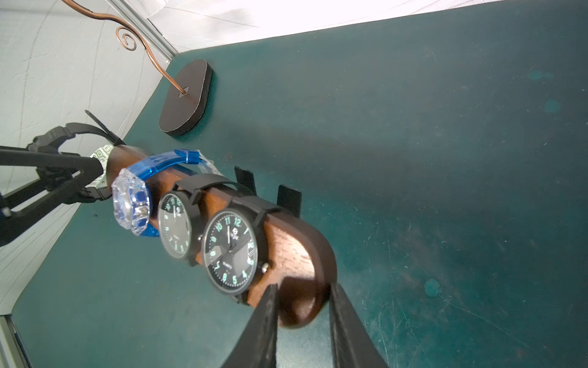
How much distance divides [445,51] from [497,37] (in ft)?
0.20

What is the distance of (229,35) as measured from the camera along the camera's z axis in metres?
0.54

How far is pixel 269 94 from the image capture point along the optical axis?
411mm

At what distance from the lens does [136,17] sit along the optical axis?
0.55m

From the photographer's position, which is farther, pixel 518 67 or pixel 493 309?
pixel 518 67

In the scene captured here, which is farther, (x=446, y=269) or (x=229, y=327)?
(x=229, y=327)

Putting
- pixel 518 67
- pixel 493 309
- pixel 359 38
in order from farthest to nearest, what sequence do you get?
pixel 359 38 > pixel 518 67 > pixel 493 309

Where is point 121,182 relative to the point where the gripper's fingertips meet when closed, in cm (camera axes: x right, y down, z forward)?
(-12.9, -4.8, 5.1)

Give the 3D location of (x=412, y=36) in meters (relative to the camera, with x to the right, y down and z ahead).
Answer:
(0.179, -0.214, 0.332)

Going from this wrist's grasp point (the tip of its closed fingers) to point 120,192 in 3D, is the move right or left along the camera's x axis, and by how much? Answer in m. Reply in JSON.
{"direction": "left", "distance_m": 0.128}

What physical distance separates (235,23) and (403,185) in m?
0.53

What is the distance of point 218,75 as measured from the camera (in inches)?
20.63

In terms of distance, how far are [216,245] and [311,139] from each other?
24.0cm

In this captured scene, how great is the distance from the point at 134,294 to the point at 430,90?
0.53 metres

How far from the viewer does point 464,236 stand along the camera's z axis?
0.20 meters

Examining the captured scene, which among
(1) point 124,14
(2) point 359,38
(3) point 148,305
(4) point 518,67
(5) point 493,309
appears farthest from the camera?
(1) point 124,14

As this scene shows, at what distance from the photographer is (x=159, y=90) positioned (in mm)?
620

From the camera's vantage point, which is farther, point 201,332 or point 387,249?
point 201,332

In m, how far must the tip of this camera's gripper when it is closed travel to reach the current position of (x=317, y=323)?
0.16

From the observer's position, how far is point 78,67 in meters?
0.50

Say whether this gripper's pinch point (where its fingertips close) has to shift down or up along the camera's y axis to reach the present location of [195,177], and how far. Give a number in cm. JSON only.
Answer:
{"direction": "up", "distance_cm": 5.2}

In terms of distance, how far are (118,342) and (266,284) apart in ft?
1.21

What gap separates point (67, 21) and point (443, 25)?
783mm

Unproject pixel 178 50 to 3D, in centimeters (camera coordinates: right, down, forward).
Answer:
(-39.5, -38.7, 66.5)

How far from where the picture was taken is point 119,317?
0.32 metres

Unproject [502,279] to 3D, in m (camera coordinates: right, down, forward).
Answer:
(0.177, 0.083, 0.180)

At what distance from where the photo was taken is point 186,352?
261mm
